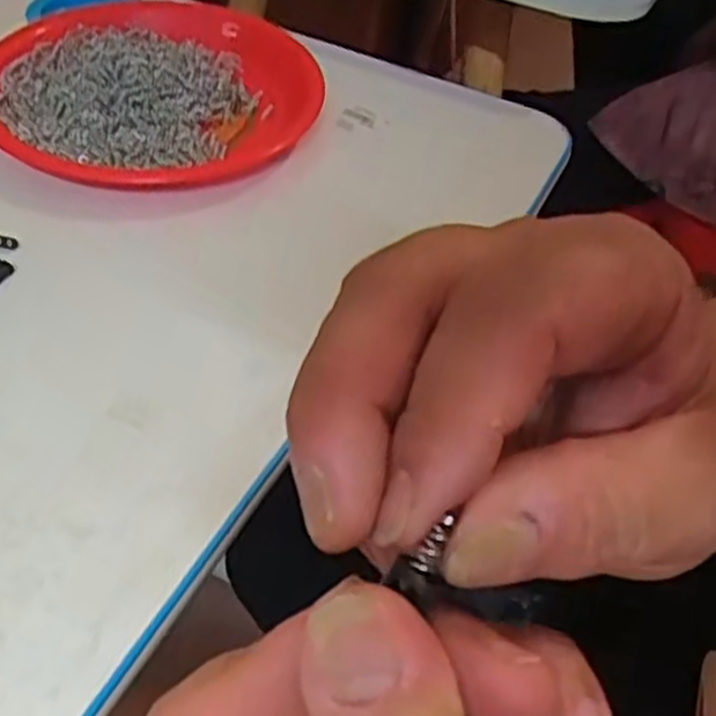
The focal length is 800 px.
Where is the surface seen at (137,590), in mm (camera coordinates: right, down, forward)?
(-87, 92, 312)

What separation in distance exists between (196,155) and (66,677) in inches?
13.17

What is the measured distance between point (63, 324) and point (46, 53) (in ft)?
0.895

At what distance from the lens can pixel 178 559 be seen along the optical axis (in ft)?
1.053

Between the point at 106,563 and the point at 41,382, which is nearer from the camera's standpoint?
the point at 106,563

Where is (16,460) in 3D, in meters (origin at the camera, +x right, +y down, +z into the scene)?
(-0.152, 0.046, 0.353)

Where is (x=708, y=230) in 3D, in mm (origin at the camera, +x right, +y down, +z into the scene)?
(392, -142, 917)

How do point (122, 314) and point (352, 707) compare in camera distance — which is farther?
point (122, 314)

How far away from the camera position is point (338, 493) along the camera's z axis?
13.2 cm

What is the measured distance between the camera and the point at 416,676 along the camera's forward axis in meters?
0.113

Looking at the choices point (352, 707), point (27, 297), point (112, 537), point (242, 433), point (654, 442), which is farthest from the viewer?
point (27, 297)

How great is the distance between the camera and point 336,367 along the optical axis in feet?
0.441

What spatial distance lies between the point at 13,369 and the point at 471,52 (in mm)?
495

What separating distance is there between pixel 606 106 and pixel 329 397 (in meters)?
1.141

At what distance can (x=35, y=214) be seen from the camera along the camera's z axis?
0.463 m

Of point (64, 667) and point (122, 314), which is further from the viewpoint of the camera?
point (122, 314)

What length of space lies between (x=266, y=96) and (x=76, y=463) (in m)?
0.325

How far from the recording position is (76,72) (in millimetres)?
557

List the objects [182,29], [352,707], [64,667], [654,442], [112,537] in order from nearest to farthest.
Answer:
[352,707]
[654,442]
[64,667]
[112,537]
[182,29]

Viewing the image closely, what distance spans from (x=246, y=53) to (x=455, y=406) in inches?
21.01

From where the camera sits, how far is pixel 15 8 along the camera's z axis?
26.34 inches

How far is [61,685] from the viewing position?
0.289 metres

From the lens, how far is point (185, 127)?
0.529m
